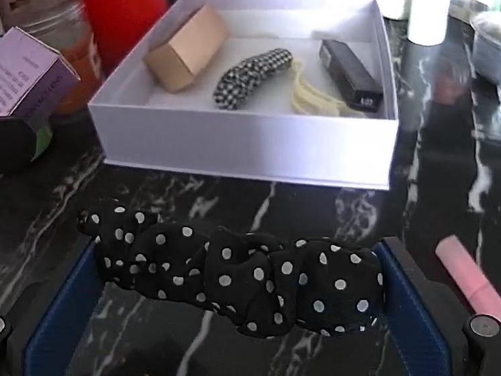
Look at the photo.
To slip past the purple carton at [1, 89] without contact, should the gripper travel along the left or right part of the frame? Right
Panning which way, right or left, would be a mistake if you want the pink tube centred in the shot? Left
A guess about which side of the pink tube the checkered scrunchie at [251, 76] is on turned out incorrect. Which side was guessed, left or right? Right
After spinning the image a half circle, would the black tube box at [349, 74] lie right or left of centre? Left
